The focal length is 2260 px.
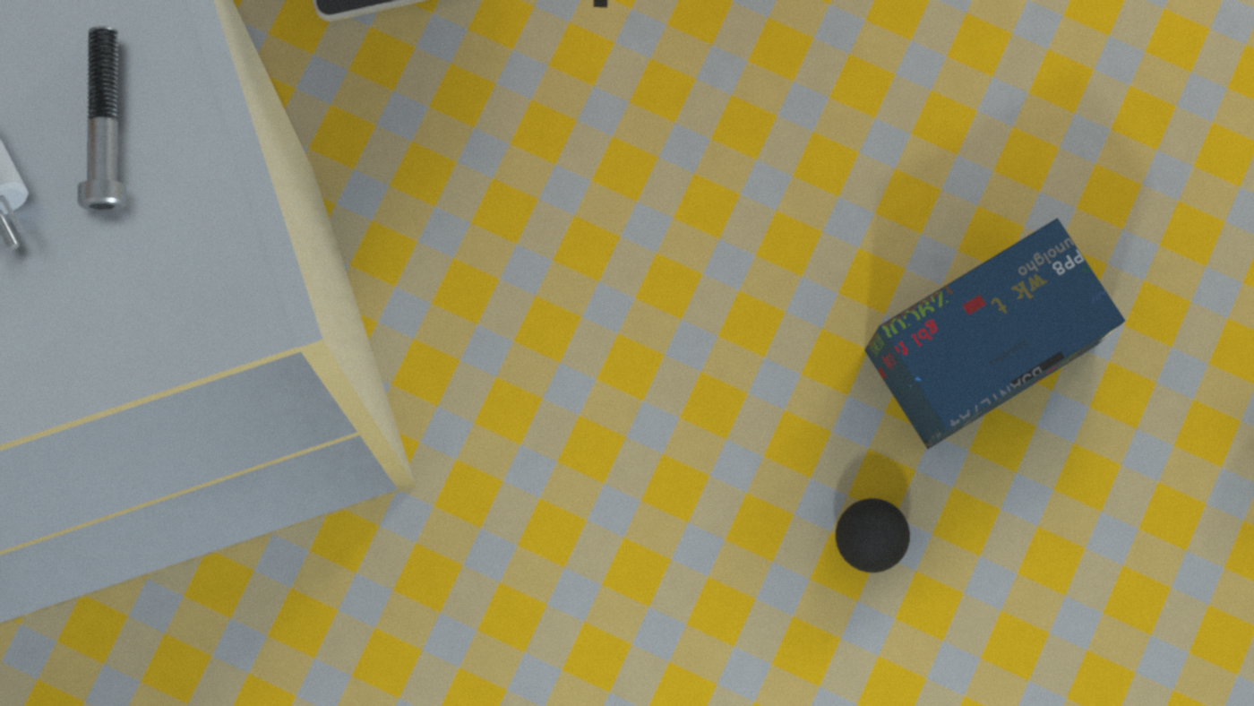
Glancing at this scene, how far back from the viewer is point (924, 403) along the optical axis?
1.27m

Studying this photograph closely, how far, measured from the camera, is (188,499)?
1.31 m

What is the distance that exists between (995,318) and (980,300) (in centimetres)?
1.3

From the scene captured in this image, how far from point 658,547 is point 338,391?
37.6cm

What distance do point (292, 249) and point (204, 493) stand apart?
1.501 ft

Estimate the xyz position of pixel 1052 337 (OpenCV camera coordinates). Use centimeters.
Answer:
(23.9, -0.9, 126.8)

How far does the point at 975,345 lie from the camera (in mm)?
1267

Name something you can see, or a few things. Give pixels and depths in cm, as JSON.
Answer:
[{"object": "box", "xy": [992, 332], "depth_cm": 126.9}, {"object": "bolt", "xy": [102, 125], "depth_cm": 88.1}]

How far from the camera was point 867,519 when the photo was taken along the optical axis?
4.212 feet

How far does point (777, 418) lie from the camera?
1.33 meters

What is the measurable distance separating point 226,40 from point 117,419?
265mm

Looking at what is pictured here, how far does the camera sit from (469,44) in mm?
1376

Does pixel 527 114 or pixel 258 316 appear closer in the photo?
pixel 258 316

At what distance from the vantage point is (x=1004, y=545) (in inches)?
52.09

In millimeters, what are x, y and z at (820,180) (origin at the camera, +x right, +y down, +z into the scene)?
(117, -104, 1362)

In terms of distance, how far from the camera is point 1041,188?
4.472 feet

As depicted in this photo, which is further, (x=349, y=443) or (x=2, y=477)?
(x=349, y=443)

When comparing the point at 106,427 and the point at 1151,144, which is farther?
the point at 1151,144
